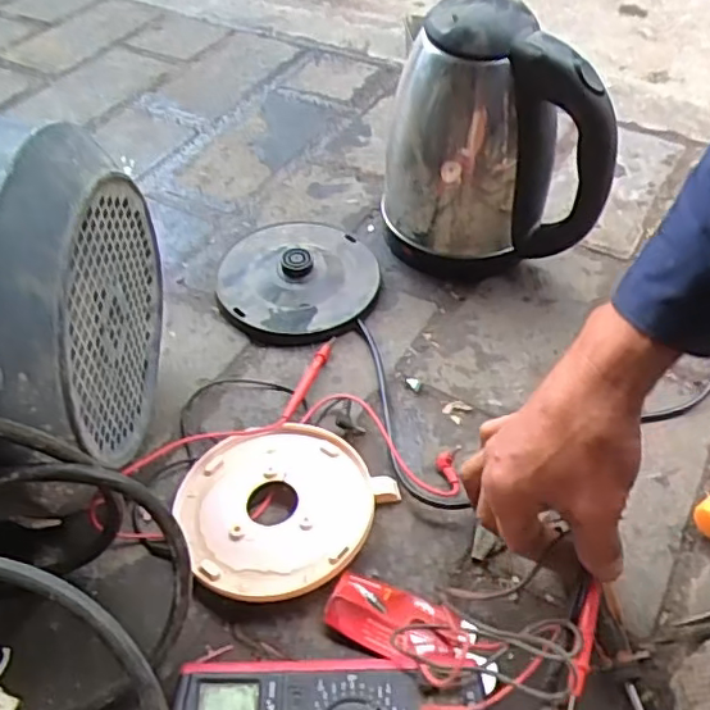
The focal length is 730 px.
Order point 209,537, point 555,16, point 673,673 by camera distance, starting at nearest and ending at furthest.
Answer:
point 673,673, point 209,537, point 555,16

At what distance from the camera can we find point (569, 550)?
428 mm

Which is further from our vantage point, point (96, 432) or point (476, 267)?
point (476, 267)

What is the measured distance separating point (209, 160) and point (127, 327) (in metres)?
0.401

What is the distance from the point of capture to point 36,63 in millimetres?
1078

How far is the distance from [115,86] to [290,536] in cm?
76.5

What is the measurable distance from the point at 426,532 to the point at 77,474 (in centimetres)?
24.8

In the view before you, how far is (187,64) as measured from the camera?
105.8 cm

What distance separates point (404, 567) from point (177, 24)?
1016 mm

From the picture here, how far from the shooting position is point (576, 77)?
556 mm

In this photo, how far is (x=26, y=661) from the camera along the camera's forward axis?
0.474m

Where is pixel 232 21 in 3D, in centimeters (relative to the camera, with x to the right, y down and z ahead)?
(-19.7, -53.8, 117.8)

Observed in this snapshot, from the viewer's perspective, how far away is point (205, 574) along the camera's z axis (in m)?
0.492

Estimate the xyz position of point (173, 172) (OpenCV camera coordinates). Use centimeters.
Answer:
(-21.1, -21.3, 85.1)

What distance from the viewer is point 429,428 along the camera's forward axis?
0.586m

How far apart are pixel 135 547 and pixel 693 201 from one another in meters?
0.418

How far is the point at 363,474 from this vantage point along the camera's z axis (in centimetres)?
54.1

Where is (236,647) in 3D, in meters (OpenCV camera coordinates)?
(-0.077, 0.190, 0.473)

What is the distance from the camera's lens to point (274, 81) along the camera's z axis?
3.293ft

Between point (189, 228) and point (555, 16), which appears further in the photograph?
point (555, 16)

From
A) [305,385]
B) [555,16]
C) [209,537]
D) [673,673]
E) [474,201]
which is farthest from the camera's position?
[555,16]

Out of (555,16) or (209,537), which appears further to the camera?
(555,16)

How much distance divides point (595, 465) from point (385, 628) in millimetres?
187
